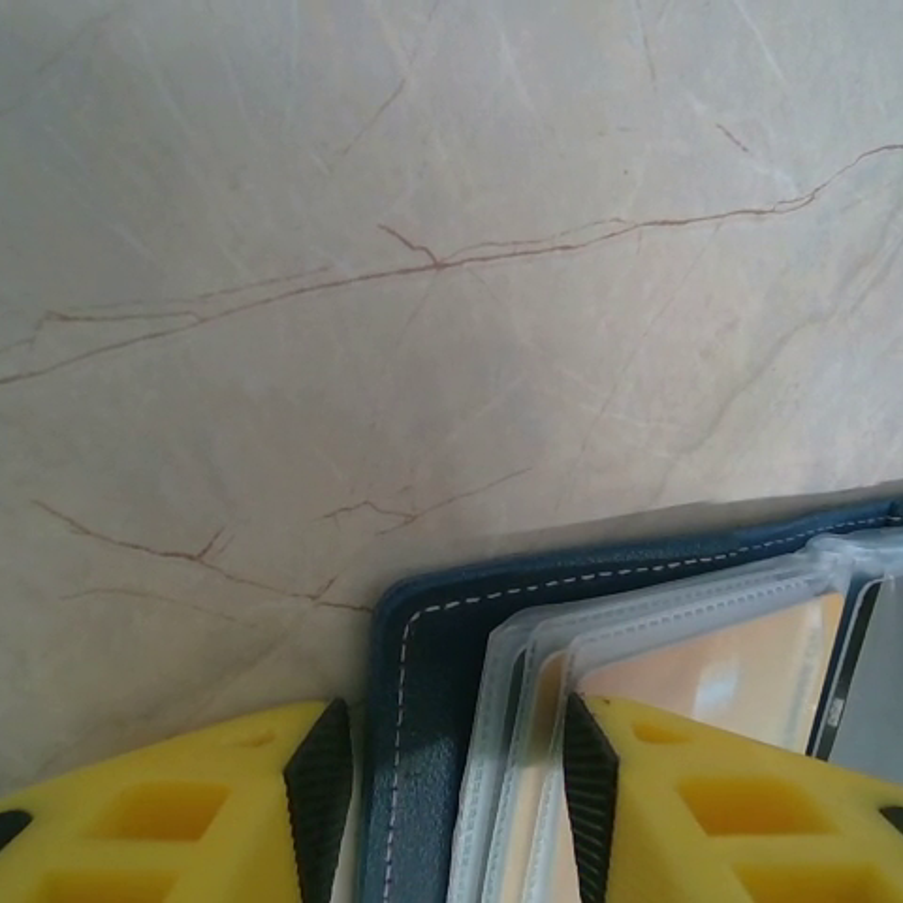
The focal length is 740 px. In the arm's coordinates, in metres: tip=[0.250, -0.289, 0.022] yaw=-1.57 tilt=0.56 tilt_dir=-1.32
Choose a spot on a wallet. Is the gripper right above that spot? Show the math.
Wallet: at (435, 621)
Going straight down, the gripper lands at: (450, 729)
Gap right in the image: about -0.002 m
Gap up in the image: about 0.015 m
Image right, in the arm's axes = (cos(yaw), sin(yaw)) = (cos(-1.57), sin(-1.57)) = (0.001, -1.000)
Image up, in the arm's axes = (-sin(yaw), cos(yaw)) = (1.000, 0.001)
Move = gap right * image right + gap up * image up = -0.002 * (0.001, -1.000) + 0.015 * (1.000, 0.001) = (0.015, 0.002) m
Goal = tip + move = (0.250, -0.289) + (0.015, 0.002) = (0.265, -0.287) m
Length of the move = sqrt(0.015^2 + 0.002^2) = 0.015 m
Lined up (within 0.02 m)? 0.015 < 0.02, so yes
